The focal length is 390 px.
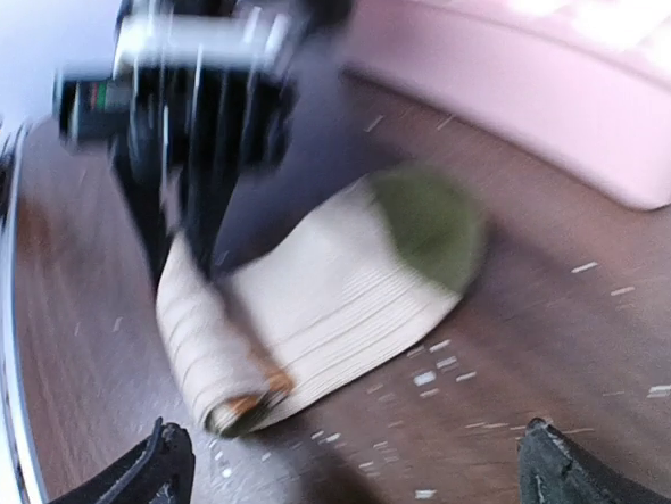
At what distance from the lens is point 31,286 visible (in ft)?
0.750

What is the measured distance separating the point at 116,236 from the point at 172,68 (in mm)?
156

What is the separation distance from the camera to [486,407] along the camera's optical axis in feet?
0.421

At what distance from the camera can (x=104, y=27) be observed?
495 mm

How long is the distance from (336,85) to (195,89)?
0.612 feet

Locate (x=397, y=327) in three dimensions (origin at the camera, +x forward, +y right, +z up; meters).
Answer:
(0.156, 0.026, -0.031)

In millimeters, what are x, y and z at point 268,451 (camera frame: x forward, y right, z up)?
(135, -26, -77)

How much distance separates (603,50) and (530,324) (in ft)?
0.402

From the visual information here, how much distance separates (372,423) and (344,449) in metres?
0.015

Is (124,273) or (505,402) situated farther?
(124,273)

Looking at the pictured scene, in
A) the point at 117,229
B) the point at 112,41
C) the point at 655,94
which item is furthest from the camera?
the point at 112,41

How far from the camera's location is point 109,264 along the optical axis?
221mm

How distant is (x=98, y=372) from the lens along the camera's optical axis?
172mm

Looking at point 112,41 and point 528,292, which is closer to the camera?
point 528,292

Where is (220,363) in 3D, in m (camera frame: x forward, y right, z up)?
(0.129, -0.041, -0.039)

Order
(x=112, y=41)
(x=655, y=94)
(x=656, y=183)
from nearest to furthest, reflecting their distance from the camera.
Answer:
1. (x=655, y=94)
2. (x=656, y=183)
3. (x=112, y=41)

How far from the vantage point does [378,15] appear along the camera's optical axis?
0.727 feet

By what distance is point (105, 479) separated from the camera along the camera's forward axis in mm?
63

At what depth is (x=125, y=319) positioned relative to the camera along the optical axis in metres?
0.190

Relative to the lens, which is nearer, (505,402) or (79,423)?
(505,402)

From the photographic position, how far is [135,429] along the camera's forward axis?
150 millimetres

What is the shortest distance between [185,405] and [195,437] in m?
0.016

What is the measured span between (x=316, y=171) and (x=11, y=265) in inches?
10.90
